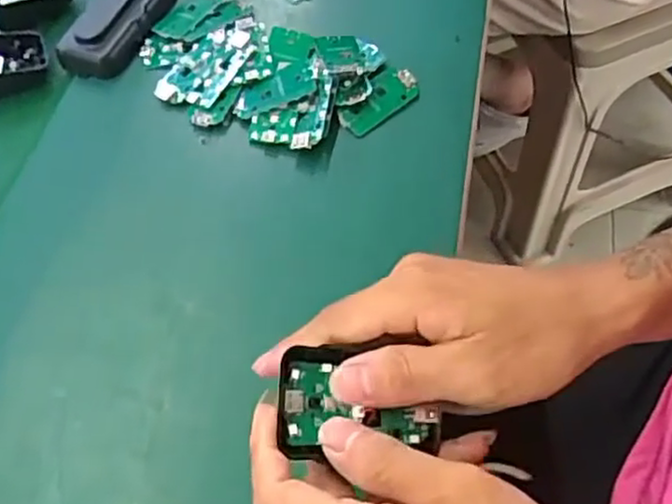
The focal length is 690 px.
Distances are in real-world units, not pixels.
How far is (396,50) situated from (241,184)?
0.16 meters

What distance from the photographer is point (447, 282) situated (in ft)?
0.96

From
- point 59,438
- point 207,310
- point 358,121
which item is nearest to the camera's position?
point 59,438

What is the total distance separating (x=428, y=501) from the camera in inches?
10.21

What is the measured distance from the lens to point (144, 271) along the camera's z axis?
439mm

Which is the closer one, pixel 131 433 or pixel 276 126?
pixel 131 433

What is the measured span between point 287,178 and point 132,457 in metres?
0.19

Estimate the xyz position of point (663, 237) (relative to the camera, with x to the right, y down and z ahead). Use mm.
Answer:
(165, -8, 346)

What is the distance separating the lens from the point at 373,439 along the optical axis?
0.28 metres

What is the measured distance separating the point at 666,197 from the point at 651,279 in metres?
1.02

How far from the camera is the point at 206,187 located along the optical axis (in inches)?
18.14

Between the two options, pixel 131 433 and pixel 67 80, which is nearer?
pixel 131 433

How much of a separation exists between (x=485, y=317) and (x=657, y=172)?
0.95m

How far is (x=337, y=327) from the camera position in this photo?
0.30 metres

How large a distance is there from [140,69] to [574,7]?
20.50 inches

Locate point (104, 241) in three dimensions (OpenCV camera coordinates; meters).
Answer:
(-0.151, -0.008, 0.453)

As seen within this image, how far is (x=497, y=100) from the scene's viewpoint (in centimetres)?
103.8

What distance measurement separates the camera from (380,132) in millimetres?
479

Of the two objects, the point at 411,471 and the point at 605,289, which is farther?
the point at 605,289

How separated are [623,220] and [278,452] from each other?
1091 mm

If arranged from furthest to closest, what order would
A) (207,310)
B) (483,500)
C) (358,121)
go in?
(358,121) → (207,310) → (483,500)

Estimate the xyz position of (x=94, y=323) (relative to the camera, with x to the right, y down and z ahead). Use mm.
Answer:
(-145, 41, 425)

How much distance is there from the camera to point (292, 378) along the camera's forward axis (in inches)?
11.44
